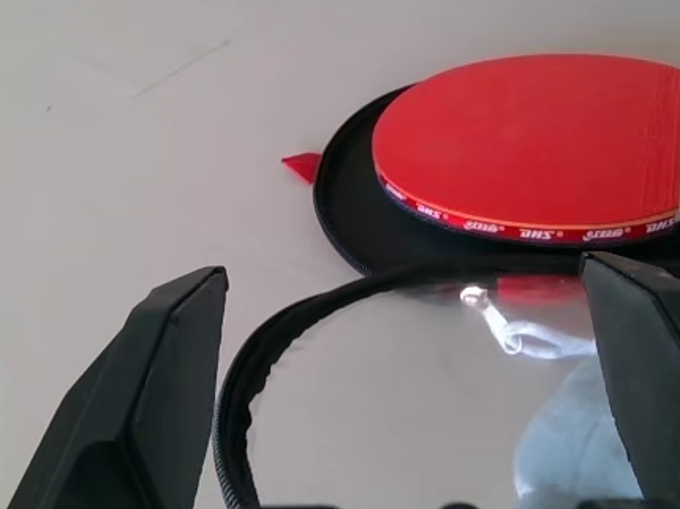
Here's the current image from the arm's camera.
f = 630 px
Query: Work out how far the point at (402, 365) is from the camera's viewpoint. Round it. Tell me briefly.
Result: 10 inches, roughly.
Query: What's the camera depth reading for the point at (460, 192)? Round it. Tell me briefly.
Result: I'd estimate 11 inches.
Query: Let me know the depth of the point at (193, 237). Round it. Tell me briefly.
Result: About 13 inches.
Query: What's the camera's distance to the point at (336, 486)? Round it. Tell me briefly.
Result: It's 9 inches away.
